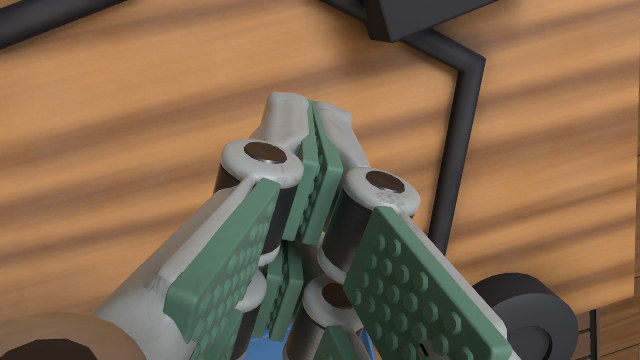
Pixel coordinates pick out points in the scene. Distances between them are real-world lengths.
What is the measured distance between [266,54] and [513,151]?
0.729ft

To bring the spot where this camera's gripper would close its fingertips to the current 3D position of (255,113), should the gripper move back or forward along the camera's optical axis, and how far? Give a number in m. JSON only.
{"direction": "forward", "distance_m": 0.208}

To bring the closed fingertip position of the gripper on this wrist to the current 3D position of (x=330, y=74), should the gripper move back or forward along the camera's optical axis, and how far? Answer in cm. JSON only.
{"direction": "forward", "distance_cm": 20.8}

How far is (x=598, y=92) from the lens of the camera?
1.248 feet

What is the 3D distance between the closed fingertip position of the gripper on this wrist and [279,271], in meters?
0.028

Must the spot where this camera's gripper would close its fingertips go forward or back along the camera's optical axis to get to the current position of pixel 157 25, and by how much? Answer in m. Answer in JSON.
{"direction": "forward", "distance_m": 0.177}

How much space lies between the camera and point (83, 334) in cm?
4.0

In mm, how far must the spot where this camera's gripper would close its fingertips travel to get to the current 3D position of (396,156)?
250

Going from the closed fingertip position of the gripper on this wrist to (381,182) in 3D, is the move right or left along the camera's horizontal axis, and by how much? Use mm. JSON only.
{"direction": "right", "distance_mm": 21}

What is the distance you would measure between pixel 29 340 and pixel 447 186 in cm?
35.6

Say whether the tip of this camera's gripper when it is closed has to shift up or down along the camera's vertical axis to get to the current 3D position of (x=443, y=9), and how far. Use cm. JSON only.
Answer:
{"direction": "up", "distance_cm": 11.3}

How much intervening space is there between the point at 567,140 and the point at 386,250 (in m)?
0.375

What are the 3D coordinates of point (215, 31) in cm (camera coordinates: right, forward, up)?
(-7.2, 31.3, 10.3)

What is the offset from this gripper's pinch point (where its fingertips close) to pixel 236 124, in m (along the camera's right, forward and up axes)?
(-0.053, 0.208, 0.046)

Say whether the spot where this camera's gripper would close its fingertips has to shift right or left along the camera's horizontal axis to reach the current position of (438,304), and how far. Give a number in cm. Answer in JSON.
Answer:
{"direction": "right", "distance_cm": 2.6}

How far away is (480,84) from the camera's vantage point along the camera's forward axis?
1.138ft

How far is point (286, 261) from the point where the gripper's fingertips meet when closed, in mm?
22

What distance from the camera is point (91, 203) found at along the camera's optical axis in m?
0.337

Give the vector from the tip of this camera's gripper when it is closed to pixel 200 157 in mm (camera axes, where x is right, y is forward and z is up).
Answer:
(-81, 211, 22)

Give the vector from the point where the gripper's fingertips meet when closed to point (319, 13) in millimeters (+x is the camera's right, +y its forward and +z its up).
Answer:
(8, 192, 123)
